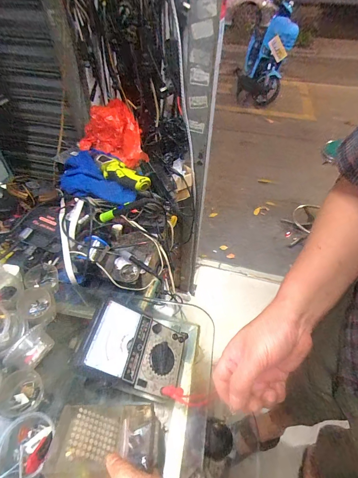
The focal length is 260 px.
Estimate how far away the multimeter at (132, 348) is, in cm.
43.1
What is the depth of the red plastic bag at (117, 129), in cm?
78.7
